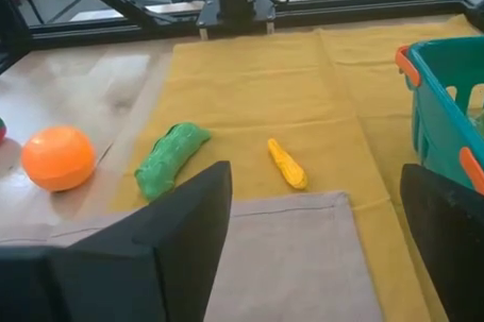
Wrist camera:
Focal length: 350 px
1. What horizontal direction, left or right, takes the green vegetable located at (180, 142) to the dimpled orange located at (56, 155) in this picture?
left
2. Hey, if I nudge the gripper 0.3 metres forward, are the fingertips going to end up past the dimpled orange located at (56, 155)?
Yes.
